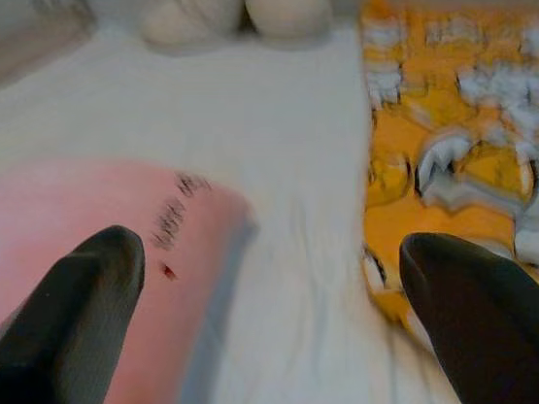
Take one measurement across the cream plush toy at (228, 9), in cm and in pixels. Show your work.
Actual size ≈ 44.4 cm
Edge pixels: (144, 16), (329, 2)
Size in pixels = √((329 - 144)² + (16 - 2)²) = 186 px
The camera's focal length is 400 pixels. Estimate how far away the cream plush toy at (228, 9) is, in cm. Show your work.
Depth = focal length · actual size / size in pixels = 400 · 44.4 / 186 = 95.5 cm
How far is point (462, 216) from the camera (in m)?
0.385
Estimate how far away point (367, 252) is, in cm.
37.7
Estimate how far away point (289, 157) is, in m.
0.541
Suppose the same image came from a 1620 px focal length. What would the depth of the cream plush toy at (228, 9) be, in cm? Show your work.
Depth = focal length · actual size / size in pixels = 1620 · 44.4 / 186 = 386.7 cm
